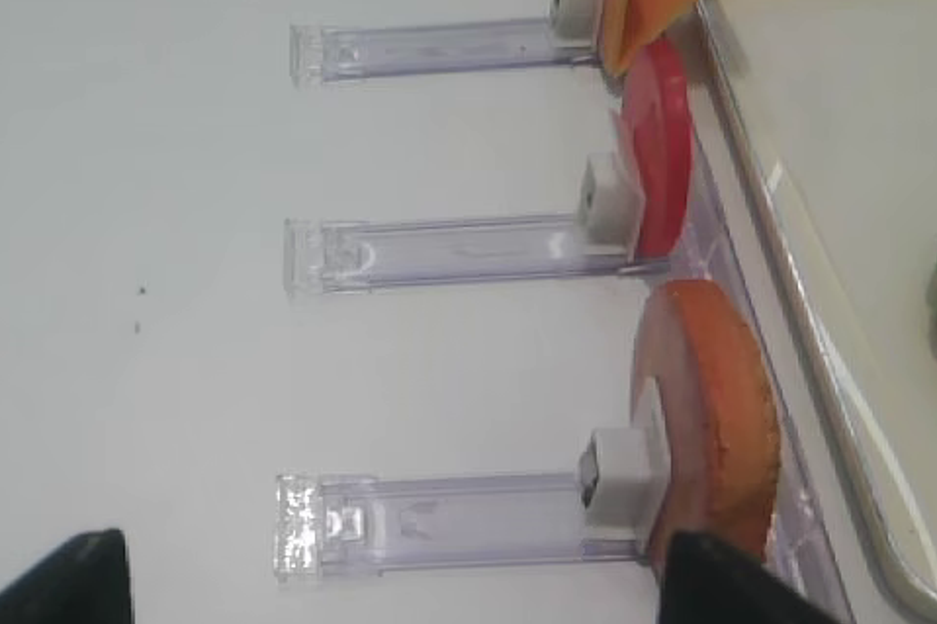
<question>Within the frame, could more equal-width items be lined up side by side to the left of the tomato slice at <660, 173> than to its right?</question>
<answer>Yes</answer>
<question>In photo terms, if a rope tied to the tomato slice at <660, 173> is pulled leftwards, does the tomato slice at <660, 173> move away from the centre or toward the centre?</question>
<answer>Toward the centre</answer>
